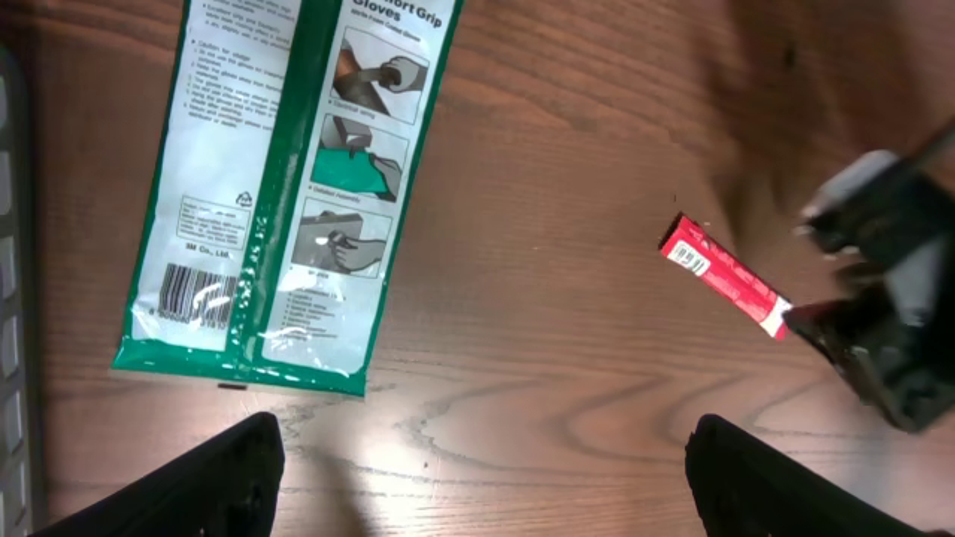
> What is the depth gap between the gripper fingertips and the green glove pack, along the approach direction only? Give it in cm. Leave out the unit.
19.2
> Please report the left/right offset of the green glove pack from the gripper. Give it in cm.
left: 10.4
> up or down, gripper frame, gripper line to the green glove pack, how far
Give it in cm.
up: 0.7
